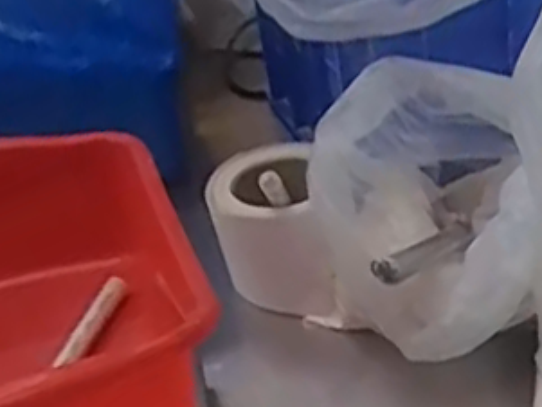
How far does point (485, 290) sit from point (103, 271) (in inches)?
11.43

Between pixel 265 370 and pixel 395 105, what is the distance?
22.3 centimetres

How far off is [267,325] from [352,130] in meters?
0.176

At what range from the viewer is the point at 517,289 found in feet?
2.104

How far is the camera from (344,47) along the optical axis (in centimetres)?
79.7

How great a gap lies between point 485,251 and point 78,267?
0.309m

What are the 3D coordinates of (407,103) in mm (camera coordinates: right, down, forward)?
(100, -73, 742)

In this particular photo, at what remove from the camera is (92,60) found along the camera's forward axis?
91.1 cm

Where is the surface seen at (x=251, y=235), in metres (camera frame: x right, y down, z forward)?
(-0.015, 0.025, 0.799)

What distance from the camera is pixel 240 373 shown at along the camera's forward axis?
0.777 metres

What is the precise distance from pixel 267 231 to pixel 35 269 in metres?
0.173

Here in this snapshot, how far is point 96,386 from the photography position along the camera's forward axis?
0.496 meters

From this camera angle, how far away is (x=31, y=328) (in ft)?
2.526

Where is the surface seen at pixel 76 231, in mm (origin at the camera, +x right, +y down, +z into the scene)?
(-142, 22, 769)

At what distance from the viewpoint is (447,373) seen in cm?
69.3

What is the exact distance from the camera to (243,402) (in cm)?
74.4

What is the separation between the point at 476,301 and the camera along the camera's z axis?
652mm
